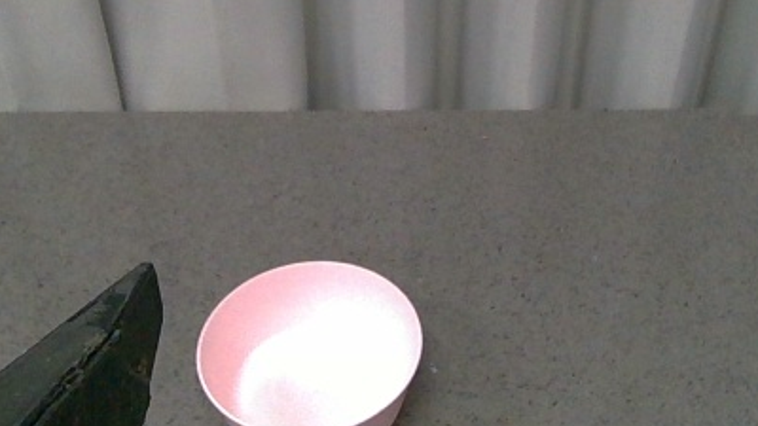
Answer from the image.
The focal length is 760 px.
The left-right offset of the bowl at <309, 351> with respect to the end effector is 0.058 metres left.
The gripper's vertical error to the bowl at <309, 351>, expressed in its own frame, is 0.273 metres down.
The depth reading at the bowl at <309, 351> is 0.442 metres.
